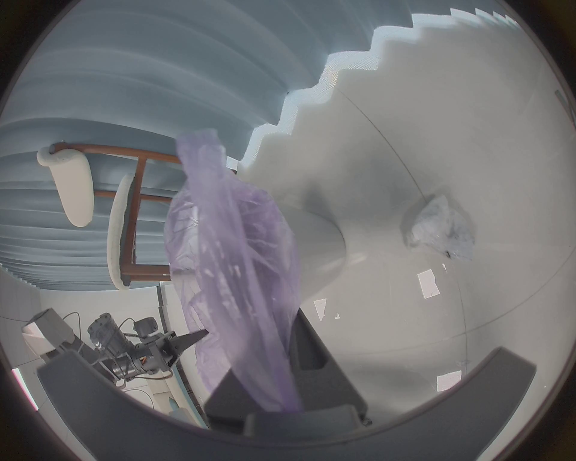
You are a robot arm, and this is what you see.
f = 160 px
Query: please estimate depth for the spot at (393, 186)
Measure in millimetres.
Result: 281 millimetres
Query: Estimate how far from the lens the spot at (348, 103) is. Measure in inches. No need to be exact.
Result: 13 inches
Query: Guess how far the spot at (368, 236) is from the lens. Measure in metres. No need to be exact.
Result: 0.32 metres
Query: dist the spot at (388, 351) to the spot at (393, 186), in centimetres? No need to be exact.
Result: 36 centimetres
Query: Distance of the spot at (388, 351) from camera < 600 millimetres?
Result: yes
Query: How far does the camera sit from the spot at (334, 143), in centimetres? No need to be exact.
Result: 36 centimetres
